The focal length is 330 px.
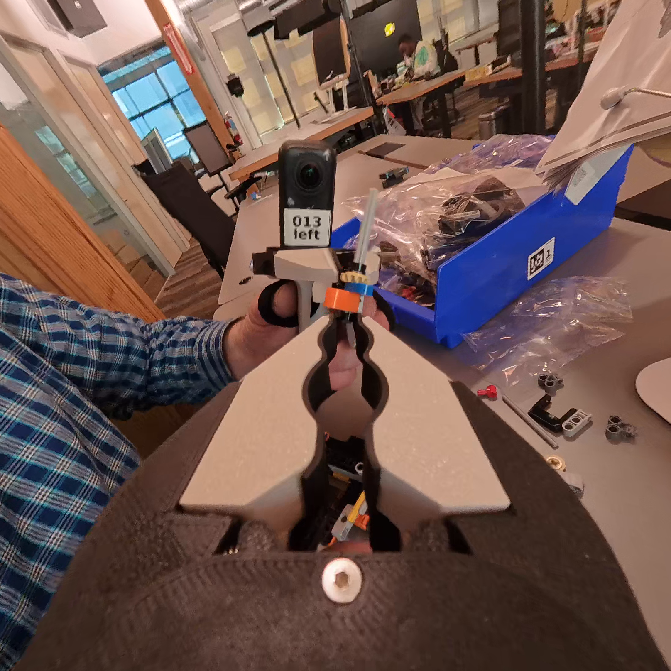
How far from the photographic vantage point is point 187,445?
0.075m

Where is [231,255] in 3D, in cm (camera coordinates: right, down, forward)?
(-29.1, -22.4, 96.4)

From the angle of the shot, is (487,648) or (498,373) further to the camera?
(498,373)

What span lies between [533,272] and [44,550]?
0.475 meters

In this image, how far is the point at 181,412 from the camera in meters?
0.678

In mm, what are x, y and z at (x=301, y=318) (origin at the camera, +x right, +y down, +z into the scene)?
(-20, -10, 199)

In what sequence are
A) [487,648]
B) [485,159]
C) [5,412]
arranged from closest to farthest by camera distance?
[487,648]
[5,412]
[485,159]

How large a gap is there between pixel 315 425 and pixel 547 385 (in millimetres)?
249

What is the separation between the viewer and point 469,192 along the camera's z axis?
34.8 cm

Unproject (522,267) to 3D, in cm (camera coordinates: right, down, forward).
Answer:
(19.2, -6.9, 33.8)

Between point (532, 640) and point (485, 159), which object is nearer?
point (532, 640)

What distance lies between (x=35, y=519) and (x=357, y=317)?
0.892ft

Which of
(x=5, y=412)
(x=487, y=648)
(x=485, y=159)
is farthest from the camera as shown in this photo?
(x=485, y=159)

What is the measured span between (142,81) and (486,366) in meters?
6.876

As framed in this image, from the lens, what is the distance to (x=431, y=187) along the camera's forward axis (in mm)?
356

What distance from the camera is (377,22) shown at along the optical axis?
16.505 feet

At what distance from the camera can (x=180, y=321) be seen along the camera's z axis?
0.427 m

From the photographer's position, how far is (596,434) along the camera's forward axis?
0.224 meters

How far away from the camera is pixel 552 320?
306 mm

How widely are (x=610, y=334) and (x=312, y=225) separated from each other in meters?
0.269

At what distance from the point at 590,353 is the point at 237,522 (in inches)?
12.50

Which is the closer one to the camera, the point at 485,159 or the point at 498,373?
the point at 498,373

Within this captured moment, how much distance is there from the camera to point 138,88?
524.4 centimetres
